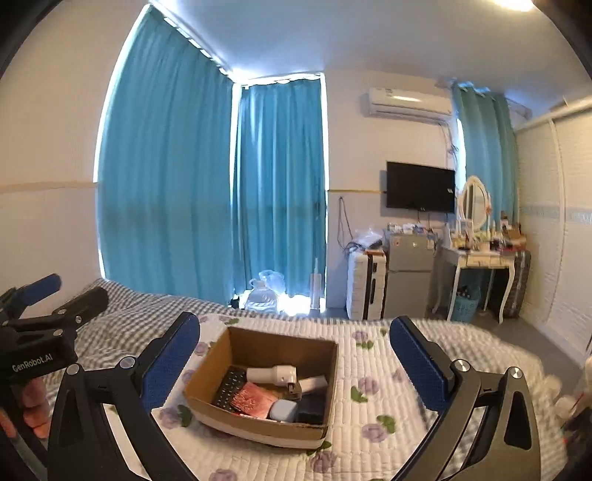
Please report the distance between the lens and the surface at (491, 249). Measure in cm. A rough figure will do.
Approximately 154 centimetres

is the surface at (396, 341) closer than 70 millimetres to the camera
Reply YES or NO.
NO

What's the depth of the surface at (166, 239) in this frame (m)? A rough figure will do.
Approximately 1.33 metres

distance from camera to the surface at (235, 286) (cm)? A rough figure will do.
Approximately 241 centimetres

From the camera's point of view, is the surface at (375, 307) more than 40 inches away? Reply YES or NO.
YES

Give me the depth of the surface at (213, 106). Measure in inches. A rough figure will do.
Approximately 66 inches

